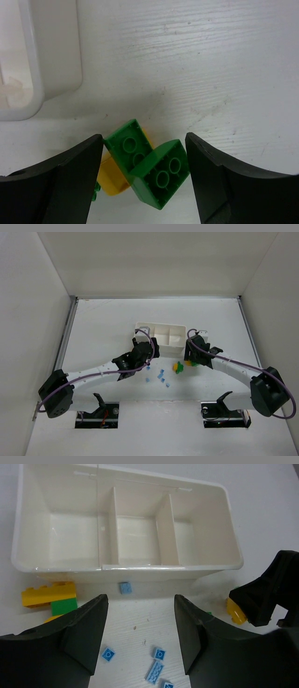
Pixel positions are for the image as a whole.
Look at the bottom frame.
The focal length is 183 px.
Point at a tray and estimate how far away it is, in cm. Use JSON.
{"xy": [126, 567], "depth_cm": 20.8}
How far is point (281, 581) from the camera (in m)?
0.207
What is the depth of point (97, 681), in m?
0.254
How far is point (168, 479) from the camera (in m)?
0.262
